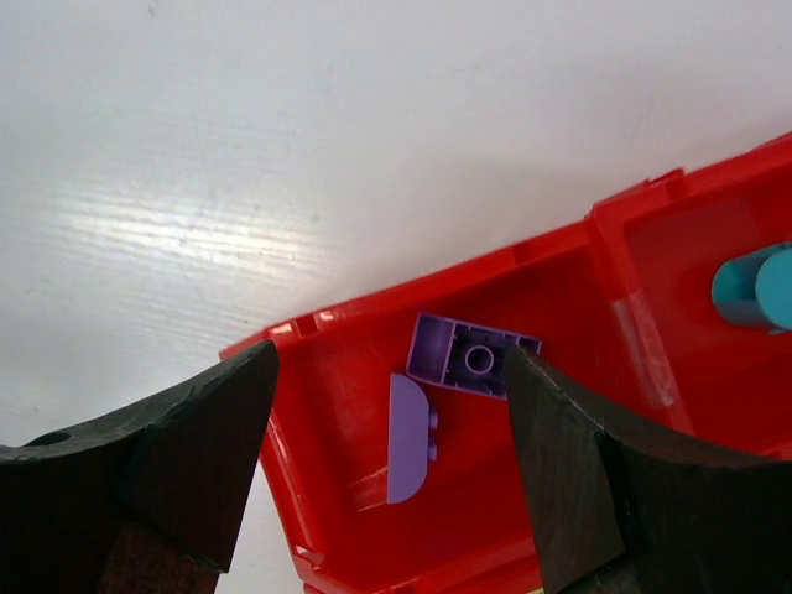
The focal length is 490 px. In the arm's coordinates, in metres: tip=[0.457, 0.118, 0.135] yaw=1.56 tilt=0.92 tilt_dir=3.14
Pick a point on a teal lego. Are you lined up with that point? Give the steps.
Teal lego: at (755, 287)
Going straight down, the gripper lands at: (399, 339)
Gap right in the image ≈ 0.171 m
Gap up in the image ≈ 0.026 m
Image right, in the arm's axes = (cos(yaw), sin(yaw)) = (cos(1.56), sin(1.56)) = (0.011, 1.000)
Image up, in the arm's axes = (-sin(yaw), cos(yaw)) = (-1.000, 0.011)
Move = gap right * image right + gap up * image up = 0.171 * (0.011, 1.000) + 0.026 * (-1.000, 0.011) = (-0.024, 0.171) m
Goal = tip + move = (0.457, 0.118) + (-0.024, 0.171) = (0.433, 0.289) m
Length of the move = sqrt((-0.024)^2 + 0.171^2) = 0.173 m
Lined up (within 0.02 m)? 0.173 >= 0.02, so no
